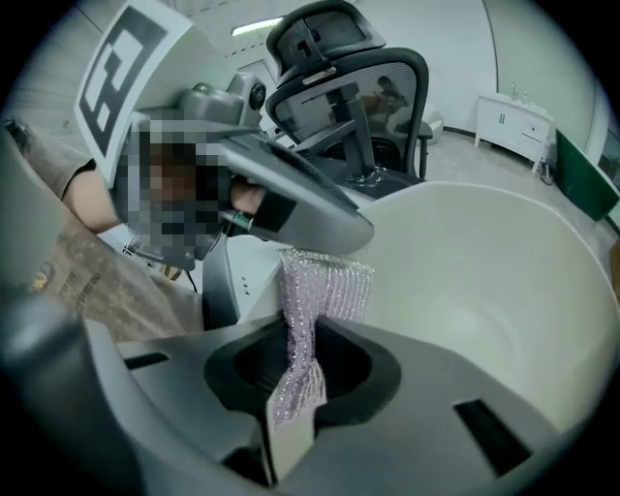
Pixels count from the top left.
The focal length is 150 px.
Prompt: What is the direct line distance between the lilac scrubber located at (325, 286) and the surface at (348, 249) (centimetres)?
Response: 3.2 cm

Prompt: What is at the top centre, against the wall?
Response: It is a black office chair with a mesh back and a headrest.

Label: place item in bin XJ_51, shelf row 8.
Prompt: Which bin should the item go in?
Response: The item should go in bin XJ_51.

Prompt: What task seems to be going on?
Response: Someone seems to be using hand-held grippers to handle a sparkly lilac item next to a pale bin.

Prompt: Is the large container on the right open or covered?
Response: It is open at the top.

